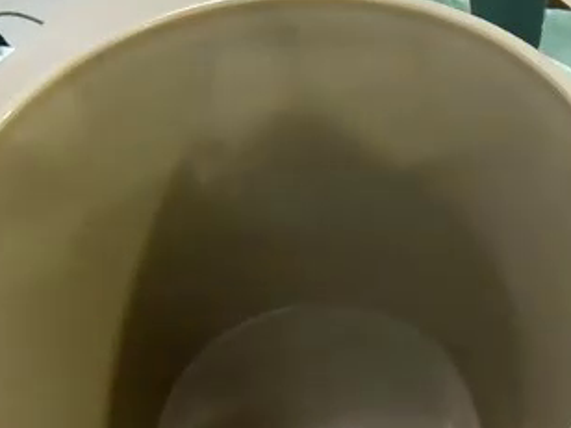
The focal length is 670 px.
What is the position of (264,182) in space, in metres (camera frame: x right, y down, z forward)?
(-0.004, -0.007, 0.138)

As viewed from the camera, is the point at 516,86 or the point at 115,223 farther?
the point at 115,223

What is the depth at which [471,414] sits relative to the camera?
147mm

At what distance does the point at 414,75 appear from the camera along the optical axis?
116 mm

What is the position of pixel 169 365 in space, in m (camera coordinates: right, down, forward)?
(-0.026, 0.034, 0.148)

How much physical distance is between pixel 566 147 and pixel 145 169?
0.076m

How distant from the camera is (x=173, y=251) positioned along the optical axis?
139 millimetres

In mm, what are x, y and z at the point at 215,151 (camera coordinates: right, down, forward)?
(-14, -12, 132)

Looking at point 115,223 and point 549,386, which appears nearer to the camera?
point 549,386

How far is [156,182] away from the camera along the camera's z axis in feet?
0.426

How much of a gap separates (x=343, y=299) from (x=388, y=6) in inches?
2.87

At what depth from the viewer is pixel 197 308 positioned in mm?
148

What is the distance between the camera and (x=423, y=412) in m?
0.158

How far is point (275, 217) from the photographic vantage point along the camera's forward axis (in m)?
0.144

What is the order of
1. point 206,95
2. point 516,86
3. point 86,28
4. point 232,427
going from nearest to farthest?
point 516,86 < point 206,95 < point 232,427 < point 86,28

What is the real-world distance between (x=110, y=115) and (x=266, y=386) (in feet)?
0.259

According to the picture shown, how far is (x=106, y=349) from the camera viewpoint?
0.129m

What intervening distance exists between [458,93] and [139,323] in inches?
3.08

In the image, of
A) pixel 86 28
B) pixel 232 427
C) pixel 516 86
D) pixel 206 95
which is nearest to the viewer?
pixel 516 86

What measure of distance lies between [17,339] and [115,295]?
0.094 ft

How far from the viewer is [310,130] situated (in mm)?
131

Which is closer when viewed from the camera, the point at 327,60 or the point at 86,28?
the point at 327,60

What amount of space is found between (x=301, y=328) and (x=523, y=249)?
64 millimetres
